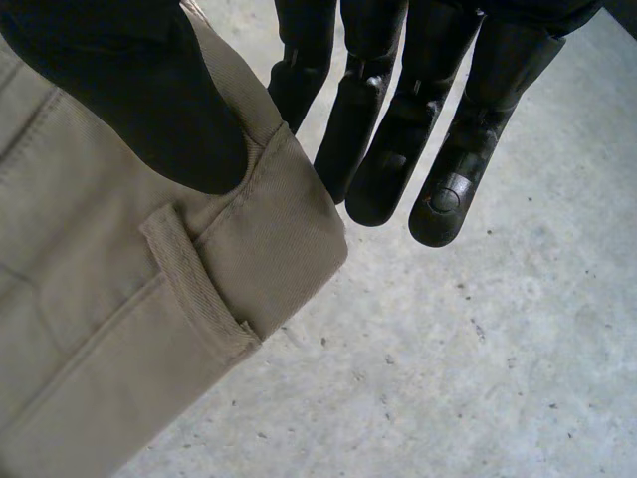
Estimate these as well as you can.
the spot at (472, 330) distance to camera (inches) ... 26
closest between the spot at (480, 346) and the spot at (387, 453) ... spot at (387, 453)
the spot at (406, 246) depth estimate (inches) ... 27
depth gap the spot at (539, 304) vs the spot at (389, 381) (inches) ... 5
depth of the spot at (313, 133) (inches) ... 26
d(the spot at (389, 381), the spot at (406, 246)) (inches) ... 9
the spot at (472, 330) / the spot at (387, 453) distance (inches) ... 10
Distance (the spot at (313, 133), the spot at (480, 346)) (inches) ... 18
